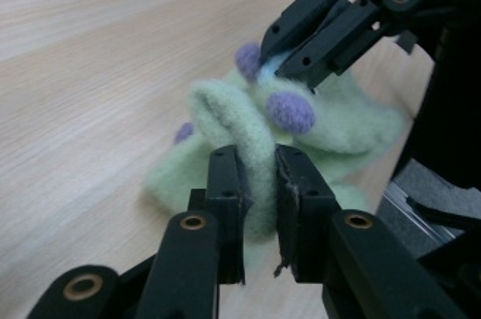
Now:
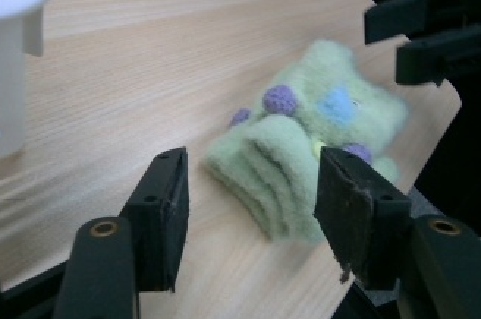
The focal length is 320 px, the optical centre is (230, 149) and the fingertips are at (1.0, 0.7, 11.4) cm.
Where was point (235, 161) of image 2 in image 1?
[174, 189]
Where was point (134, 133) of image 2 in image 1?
[60, 181]
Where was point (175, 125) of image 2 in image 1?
[110, 159]
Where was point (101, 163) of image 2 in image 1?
[19, 227]
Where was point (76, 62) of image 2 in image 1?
out of view
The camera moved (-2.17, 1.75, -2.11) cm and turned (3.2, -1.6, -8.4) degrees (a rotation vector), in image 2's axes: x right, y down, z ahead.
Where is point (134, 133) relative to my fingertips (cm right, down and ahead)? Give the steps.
Same point in image 1: (60, 181)
Lens distortion: small
Without the rotation = (60, 181) rotated by (-3.2, 1.6, 8.4) degrees = (66, 174)
Disparity in x = 66 − 134 = -68 px
Pixels from centre = 66 − 230 = -164 px
Depth = (focal length × move right − pixels from centre × move ahead) / disparity = (320 × (-2.17) − (-164) × (-2.11)) / (-68) = (-694.4 − 346.04) / (-68) = -1040.44 / (-68) = 15.3 cm
Right of the camera = (x − centre x) × depth / focal length = (134 − 230) × 15.3 / 320 = -4.6 cm
Down from the camera = (y − centre y) × depth / focal length = (133 − 149) × 15.3 / 320 = -0.8 cm
Offset = (right, down, depth) − fingertips = (-4.6, -0.8, 15.3) − (1.0, 0.7, 11.4) = (-5.6, -1.5, 3.9) cm
If I closed now, would that point be between the fingertips? no
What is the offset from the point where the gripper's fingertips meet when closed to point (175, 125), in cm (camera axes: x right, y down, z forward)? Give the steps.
Same point in image 1: (110, 159)
Lens distortion: small
Without the rotation = (110, 159) rotated by (-3.2, 1.6, 8.4) degrees = (118, 160)
Disparity in x = 118 − 175 = -57 px
Pixels from centre = 118 − 230 = -112 px
Depth = (focal length × move right − pixels from centre × move ahead) / disparity = (320 × (-2.17) − (-112) × (-2.11)) / (-57) = (-694.4 − 236.32) / (-57) = -930.72 / (-57) = 16.3 cm
Right of the camera = (x − centre x) × depth / focal length = (175 − 230) × 16.3 / 320 = -2.8 cm
Down from the camera = (y − centre y) × depth / focal length = (125 − 149) × 16.3 / 320 = -1.2 cm
Offset = (right, down, depth) − fingertips = (-2.8, -1.2, 16.3) − (1.0, 0.7, 11.4) = (-3.8, -1.9, 4.9) cm
If I closed now, would that point be between the fingertips? no
